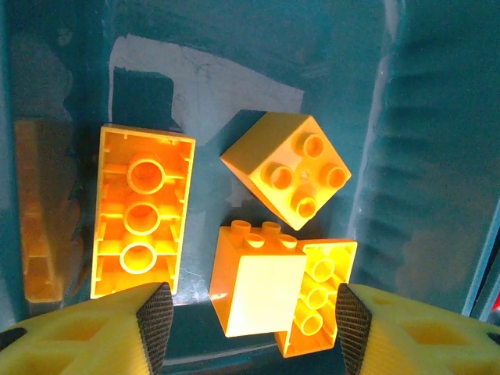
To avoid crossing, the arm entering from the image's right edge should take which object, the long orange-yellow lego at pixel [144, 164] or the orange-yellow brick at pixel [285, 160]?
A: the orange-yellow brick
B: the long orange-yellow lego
A
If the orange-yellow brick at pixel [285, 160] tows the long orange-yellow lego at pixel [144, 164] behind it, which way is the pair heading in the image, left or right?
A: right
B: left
A
